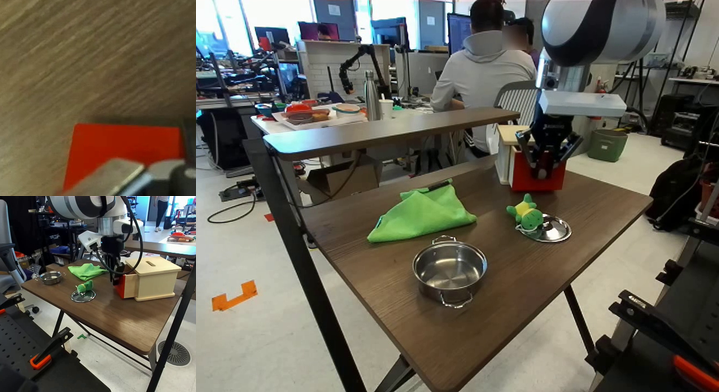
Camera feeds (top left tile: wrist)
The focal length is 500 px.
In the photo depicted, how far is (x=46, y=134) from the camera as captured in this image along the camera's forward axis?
22.1cm

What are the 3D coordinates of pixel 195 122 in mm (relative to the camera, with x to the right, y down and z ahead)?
(33, 8, 164)

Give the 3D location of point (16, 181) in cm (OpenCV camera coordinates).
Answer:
(-3.6, 3.8, 23.2)

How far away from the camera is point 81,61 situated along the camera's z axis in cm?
20.6

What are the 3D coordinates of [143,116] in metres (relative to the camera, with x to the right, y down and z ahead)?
(0.020, 0.008, 0.214)

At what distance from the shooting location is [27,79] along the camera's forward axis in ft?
0.694

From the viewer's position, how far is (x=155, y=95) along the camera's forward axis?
20.9 centimetres

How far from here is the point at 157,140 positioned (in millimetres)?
191

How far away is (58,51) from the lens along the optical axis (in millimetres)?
205

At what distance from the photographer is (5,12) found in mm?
201

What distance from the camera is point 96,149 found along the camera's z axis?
7.30 inches

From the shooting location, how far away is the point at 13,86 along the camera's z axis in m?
0.214
